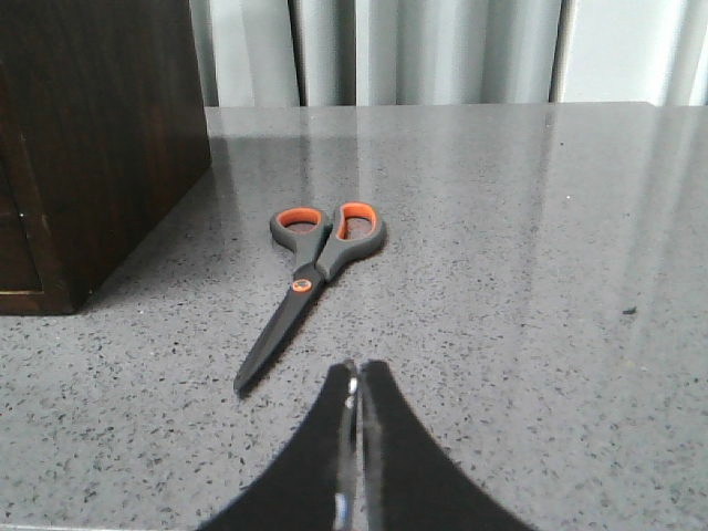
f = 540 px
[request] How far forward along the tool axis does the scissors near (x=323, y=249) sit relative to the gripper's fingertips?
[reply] ~21.2 cm
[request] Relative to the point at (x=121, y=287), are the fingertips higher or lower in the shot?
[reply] lower
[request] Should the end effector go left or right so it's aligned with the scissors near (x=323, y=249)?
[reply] left
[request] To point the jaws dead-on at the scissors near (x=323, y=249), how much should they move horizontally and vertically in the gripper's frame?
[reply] left by 1.9 cm and down by 4.2 cm
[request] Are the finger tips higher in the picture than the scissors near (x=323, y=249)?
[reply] no
